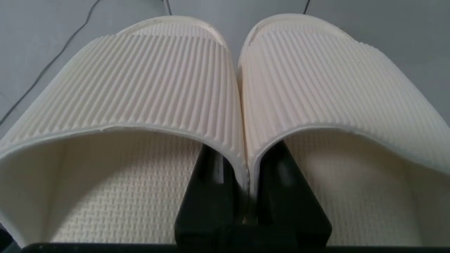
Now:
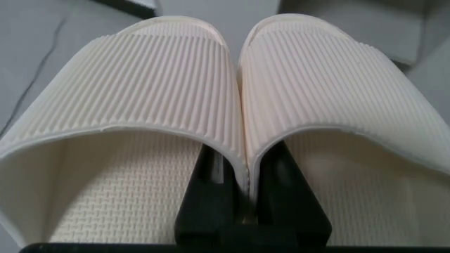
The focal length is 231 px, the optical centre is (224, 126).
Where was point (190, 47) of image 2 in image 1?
moved
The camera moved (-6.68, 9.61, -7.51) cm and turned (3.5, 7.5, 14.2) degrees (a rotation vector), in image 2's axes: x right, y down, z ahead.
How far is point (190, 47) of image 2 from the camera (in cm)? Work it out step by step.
Match in image 1: it moved, so can't triangulate
Depth ≈ 12.4 cm
